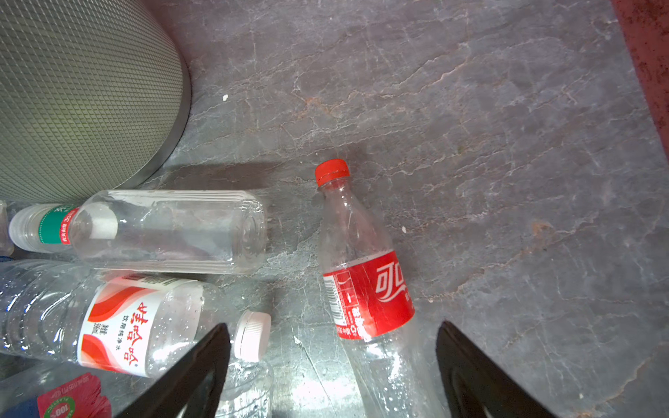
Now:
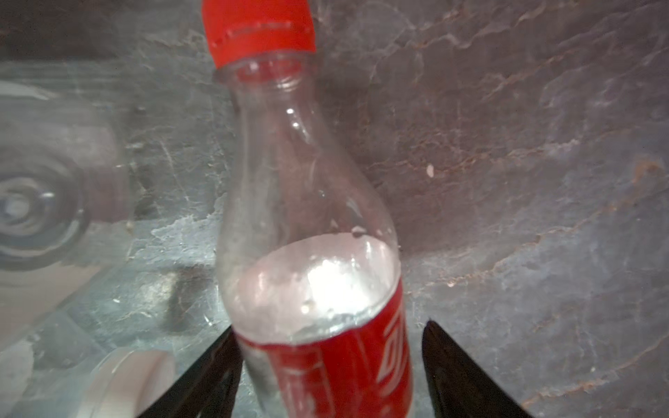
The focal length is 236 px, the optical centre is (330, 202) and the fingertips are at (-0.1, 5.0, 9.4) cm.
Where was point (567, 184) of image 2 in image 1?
[489, 236]
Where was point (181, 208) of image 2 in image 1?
[282, 248]
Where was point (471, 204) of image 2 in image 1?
[432, 248]
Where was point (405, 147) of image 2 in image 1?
[389, 218]
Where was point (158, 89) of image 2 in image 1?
[281, 197]
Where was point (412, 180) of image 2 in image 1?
[395, 234]
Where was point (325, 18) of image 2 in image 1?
[348, 168]
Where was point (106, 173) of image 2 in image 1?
[259, 230]
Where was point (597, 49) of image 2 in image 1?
[479, 171]
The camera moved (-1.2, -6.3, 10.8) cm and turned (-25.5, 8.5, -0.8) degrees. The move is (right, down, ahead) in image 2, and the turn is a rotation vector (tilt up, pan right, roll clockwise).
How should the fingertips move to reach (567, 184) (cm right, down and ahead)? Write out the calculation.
Same point in image 1: (489, 236)
Lens distortion: small
Corrected for the turn = (489, 236) rotated by (25.5, -8.5, 0.8) degrees = (447, 132)
Shift in x = 447 - 567 = -120 px
Pixels from centre = 447 - 330 = 117 px
Depth = (focal length · move right - pixels from centre · move ahead) / shift = (236 · (-1.2) - 117 · 10.8) / (-120) = (-283.2 - 1263.6) / (-120) = -1546.8 / (-120) = 12.9 cm
Right of the camera = (x - centre x) · depth / focal length = (567 - 330) · 12.9 / 236 = 13.0 cm
Down from the camera = (y - centre y) · depth / focal length = (184 - 202) · 12.9 / 236 = -1.0 cm
Offset = (right, down, depth) - fingertips = (13.0, -1.0, 12.9) - (-0.1, 5.0, 9.4) = (13.1, -6.0, 3.5) cm
Is that point where the fingertips would close? no
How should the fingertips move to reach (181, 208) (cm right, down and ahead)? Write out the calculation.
Same point in image 1: (282, 248)
Lens distortion: small, but non-square pixels can throw off triangulation
Depth ≈ 10.8 cm
Right of the camera = (x - centre x) · depth / focal length = (181 - 330) · 10.8 / 236 = -6.8 cm
Down from the camera = (y - centre y) · depth / focal length = (208 - 202) · 10.8 / 236 = 0.3 cm
Offset = (right, down, depth) - fingertips = (-6.8, 0.3, 10.8) - (-0.1, 5.0, 9.4) = (-6.7, -4.7, 1.4) cm
Is that point where the fingertips would close? no
